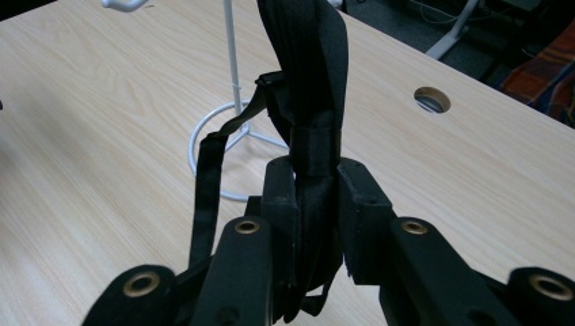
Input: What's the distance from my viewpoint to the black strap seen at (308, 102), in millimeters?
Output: 86 millimeters
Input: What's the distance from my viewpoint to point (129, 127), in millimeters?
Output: 343 millimeters
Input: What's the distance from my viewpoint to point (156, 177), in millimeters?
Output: 311 millimeters
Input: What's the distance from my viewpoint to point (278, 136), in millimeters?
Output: 348 millimeters
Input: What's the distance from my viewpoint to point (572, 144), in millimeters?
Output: 368 millimeters
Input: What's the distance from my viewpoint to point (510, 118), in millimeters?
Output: 384 millimeters
